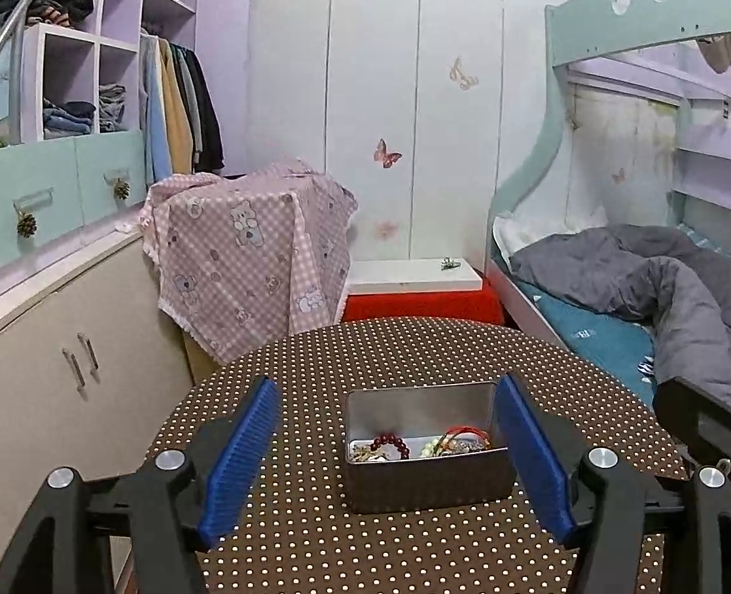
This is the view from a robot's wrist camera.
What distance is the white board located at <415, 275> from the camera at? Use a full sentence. The distance between the lens and the white board located at <415, 275> is 166.6 cm.
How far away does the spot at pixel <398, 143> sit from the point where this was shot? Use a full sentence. The spot at pixel <398, 143> is at a depth of 166.4 cm.
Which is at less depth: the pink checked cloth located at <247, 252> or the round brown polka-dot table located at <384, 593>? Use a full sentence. Comparing how far the pink checked cloth located at <247, 252> and the round brown polka-dot table located at <384, 593> are from the camera, the nearer is the round brown polka-dot table.
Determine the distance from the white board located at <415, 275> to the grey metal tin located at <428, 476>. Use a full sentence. The direct distance between the white board located at <415, 275> and the grey metal tin located at <428, 476> works out to 140.9 cm.
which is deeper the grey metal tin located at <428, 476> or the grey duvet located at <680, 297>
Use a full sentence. Of the pair the grey metal tin located at <428, 476> and the grey duvet located at <680, 297>, the one farther out is the grey duvet.
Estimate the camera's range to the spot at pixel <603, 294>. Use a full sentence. In camera coordinates, the spot at pixel <603, 294> has a depth of 118.0 cm.
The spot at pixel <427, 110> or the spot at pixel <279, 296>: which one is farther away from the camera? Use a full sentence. Of the pair the spot at pixel <427, 110> and the spot at pixel <279, 296>, the one farther out is the spot at pixel <427, 110>.
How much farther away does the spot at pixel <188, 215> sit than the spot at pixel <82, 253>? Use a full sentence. In this image, the spot at pixel <188, 215> is behind the spot at pixel <82, 253> by roughly 25.3 cm.
